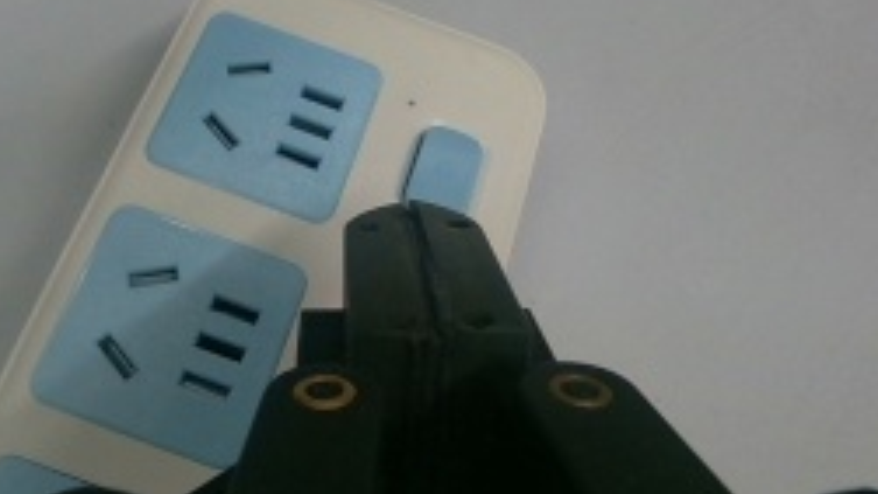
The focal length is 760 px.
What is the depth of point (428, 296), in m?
0.08
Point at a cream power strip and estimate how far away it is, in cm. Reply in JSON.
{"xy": [337, 201], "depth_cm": 13.2}
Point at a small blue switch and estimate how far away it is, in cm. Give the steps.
Pixel: (445, 166)
Edges: (415, 159), (479, 177)
Size in the image = sqrt((479 - 415)^2 + (177 - 159)^2) = 66 px
True size ≈ 1.2 cm
Distance = focal length * true size / size in the image = 760 * 1.2 / 66 = 13.8 cm
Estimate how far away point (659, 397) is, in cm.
15.8
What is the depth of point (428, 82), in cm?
14.3
